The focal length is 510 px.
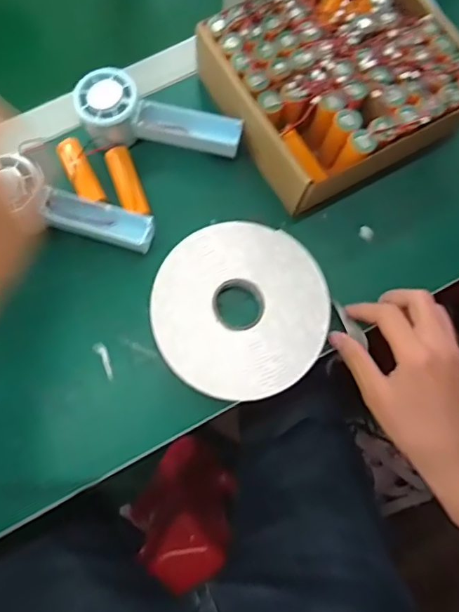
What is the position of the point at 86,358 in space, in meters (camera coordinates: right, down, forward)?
(-0.121, 0.041, 0.429)

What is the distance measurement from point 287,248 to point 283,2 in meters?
0.219

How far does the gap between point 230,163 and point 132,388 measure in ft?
0.726

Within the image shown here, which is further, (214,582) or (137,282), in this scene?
(214,582)

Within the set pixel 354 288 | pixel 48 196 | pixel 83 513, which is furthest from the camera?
pixel 83 513

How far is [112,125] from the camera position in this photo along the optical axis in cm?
41.7

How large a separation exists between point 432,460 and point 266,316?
0.150 metres

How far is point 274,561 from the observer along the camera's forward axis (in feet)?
1.753

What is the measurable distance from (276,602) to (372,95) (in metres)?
0.452

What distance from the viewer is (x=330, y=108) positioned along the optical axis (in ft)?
1.331

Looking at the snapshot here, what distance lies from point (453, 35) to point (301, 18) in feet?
0.435

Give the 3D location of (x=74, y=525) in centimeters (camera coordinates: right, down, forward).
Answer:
(-17.0, 22.9, 58.3)

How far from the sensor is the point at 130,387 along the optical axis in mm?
431

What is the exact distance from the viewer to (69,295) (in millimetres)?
428

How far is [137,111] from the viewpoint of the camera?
1.396 feet

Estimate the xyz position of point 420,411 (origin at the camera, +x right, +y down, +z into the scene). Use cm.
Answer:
(13.2, 6.9, 39.0)

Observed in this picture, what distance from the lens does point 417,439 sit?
395 millimetres

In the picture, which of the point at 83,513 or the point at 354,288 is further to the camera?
the point at 83,513

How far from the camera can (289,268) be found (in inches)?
16.97

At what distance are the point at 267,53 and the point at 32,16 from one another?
775 mm

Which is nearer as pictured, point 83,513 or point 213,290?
point 213,290

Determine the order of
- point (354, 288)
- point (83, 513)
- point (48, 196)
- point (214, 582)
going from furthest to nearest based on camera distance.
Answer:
point (83, 513)
point (214, 582)
point (354, 288)
point (48, 196)

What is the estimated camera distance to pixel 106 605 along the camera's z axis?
19.64 inches
